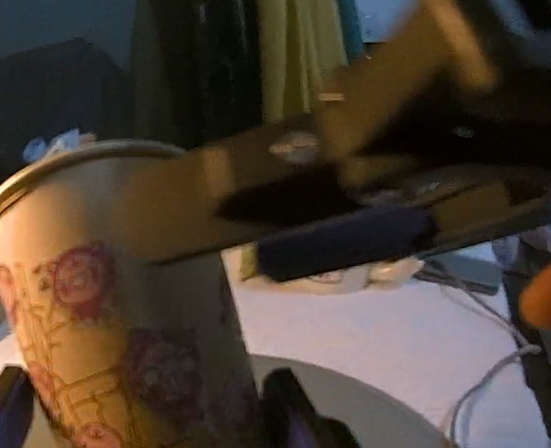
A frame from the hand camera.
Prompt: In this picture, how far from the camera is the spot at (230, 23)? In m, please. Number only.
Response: 1.24

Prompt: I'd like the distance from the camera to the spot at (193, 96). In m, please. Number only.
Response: 1.28

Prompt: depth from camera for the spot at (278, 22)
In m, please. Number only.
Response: 1.21

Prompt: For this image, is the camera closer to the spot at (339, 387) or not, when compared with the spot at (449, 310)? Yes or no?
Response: yes

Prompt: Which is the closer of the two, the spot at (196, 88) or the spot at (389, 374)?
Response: spot at (389, 374)

